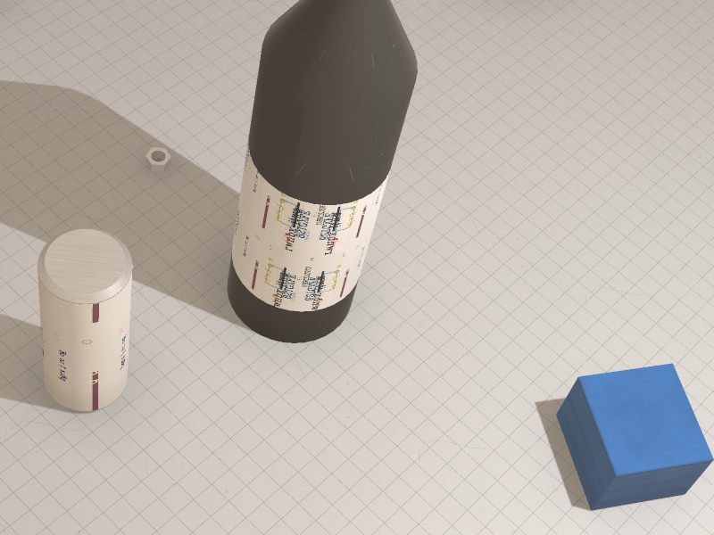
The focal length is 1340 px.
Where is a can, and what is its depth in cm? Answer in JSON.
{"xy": [85, 317], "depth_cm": 75.9}
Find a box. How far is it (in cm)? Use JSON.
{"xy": [633, 436], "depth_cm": 84.6}
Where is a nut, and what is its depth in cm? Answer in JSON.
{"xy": [158, 164], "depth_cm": 96.6}
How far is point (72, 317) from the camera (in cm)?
75.9
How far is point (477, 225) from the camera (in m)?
0.99
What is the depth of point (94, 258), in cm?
76.0
